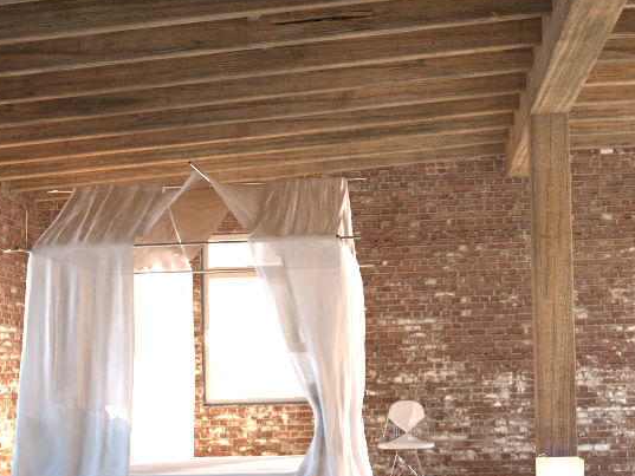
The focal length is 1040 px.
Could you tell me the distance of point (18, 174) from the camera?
998 centimetres

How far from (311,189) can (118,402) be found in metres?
2.18

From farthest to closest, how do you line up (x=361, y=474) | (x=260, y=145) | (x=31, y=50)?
(x=260, y=145), (x=361, y=474), (x=31, y=50)

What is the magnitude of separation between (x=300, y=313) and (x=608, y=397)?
4.44 meters

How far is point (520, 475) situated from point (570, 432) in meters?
2.69

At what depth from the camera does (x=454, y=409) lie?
10452mm

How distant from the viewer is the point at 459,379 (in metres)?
10.5

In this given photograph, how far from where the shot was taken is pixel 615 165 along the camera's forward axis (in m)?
10.6

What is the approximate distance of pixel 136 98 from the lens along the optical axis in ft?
26.6

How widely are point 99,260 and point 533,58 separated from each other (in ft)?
11.3

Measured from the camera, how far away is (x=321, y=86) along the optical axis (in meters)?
7.95

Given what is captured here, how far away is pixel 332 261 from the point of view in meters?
7.23

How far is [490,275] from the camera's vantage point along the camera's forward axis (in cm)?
1060

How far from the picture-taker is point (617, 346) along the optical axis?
10358mm

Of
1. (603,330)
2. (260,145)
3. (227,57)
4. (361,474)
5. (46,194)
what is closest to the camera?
(227,57)

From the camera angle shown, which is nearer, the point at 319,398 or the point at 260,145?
the point at 319,398

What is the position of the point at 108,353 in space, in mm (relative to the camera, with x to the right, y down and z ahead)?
(-1465, 814, 7302)

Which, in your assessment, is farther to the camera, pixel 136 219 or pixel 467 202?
pixel 467 202

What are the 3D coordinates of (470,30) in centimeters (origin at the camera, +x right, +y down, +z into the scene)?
(103, -140, 729)

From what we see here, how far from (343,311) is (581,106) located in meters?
3.57

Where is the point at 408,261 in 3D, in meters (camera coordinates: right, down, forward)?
(0.93, 0.25, 10.71)

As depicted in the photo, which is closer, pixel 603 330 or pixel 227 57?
pixel 227 57

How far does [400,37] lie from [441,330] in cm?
404
